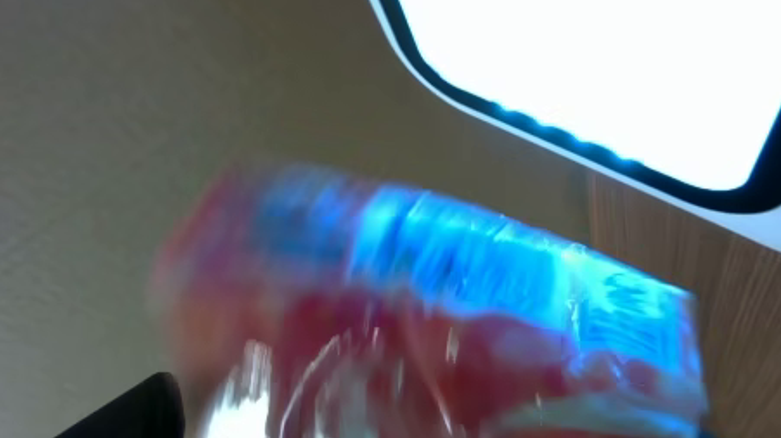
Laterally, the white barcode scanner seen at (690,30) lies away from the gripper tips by 4 cm right.
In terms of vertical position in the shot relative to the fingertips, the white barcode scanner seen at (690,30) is further up.
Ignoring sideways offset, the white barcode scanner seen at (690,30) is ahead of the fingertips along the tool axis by 1 cm.
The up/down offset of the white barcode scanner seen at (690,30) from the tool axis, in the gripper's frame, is 6 cm up.
